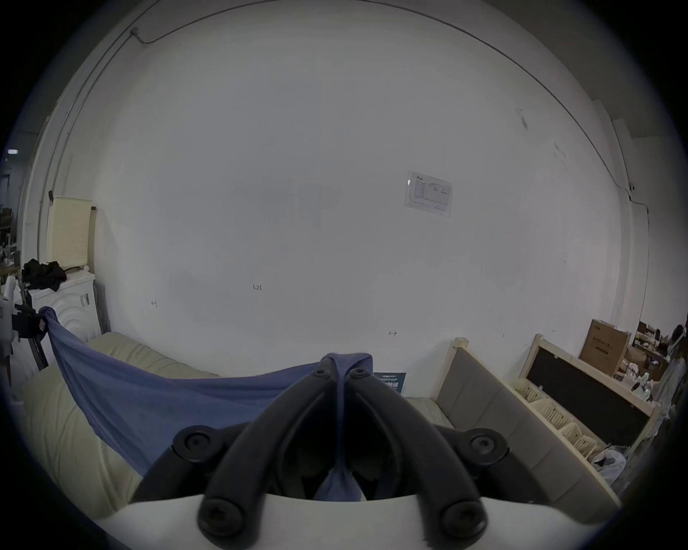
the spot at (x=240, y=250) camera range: 78.1 centimetres.
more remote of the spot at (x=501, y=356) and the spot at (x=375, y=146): The spot at (x=501, y=356).
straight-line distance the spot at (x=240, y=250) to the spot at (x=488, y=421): 117.1 centimetres.
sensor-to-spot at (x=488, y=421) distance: 47.2 centimetres.
